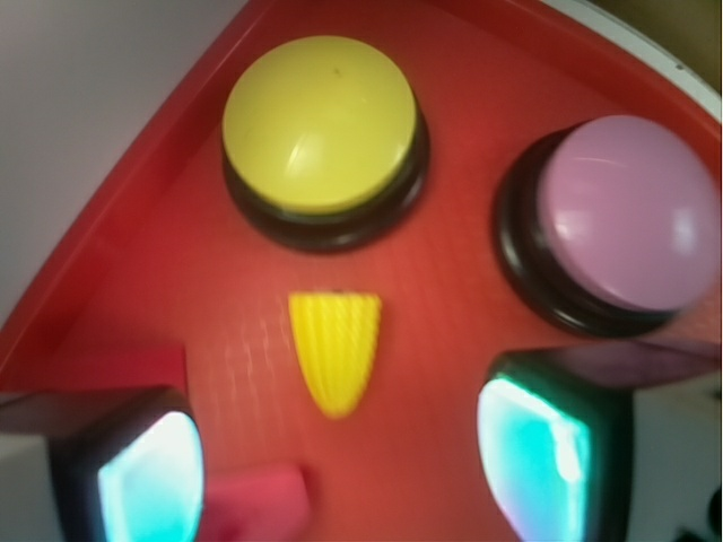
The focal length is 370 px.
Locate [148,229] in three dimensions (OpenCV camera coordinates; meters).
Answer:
(-0.088, -0.021, 0.165)

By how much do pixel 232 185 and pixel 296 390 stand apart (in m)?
0.087

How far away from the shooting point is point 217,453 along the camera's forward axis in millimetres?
144

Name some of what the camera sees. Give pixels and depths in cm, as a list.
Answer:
- yellow button (318, 125): 13.0 cm
- pink button (621, 213): 12.1 cm

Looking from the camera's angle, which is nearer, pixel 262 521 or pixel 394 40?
pixel 262 521

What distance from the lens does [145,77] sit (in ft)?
0.499

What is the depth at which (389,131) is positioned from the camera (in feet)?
0.428

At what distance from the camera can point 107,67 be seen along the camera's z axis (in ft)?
0.451

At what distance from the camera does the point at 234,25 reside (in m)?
0.177

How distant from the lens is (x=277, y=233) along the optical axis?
0.491ft

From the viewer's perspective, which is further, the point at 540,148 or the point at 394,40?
the point at 394,40

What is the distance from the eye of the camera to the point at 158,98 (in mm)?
161

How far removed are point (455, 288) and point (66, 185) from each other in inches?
6.44

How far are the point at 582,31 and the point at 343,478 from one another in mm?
224

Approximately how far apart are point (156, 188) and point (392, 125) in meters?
0.107

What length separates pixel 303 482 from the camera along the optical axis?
0.135 m

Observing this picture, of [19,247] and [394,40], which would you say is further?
[394,40]

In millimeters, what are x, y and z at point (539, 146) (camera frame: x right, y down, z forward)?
(79, -53, 147)
